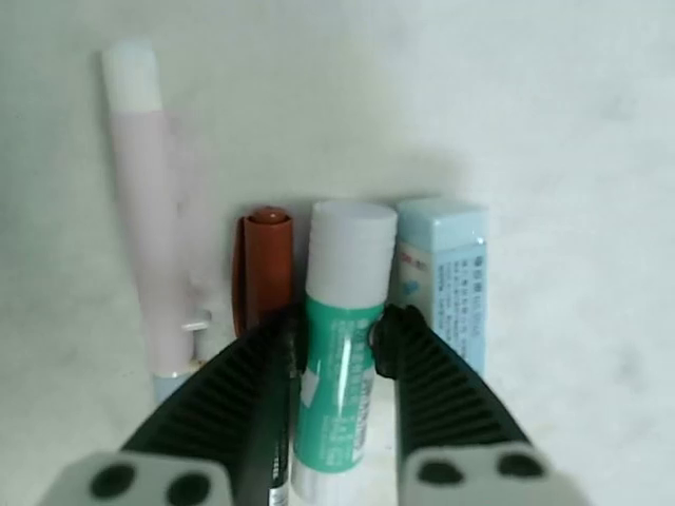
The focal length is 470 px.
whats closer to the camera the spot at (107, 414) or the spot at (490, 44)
I'd say the spot at (490, 44).
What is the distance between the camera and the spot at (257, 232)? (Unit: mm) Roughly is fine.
Estimated at 119mm.
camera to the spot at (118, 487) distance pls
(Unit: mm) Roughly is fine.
70mm or so.
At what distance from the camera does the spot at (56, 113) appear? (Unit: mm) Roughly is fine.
109mm from the camera.
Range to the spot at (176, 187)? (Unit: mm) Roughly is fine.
Roughly 115mm from the viewpoint.
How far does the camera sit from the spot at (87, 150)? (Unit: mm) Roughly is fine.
Looks like 113mm.
